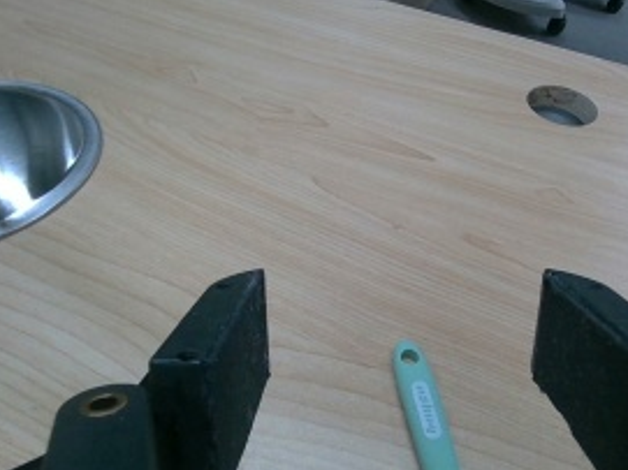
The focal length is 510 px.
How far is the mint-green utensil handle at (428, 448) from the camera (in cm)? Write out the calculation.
True size ≈ 1.5 cm
Opposite edges: (414, 453), (452, 442)
Apparent size = √((452 − 414)² + (453 − 442)²) = 40 px
Distance from the camera = focal length × true size ÷ apparent size = 510 × 1.5 ÷ 40 = 19.1 cm
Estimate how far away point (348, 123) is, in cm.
32.2
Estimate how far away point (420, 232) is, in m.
0.27
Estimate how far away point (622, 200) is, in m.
0.29
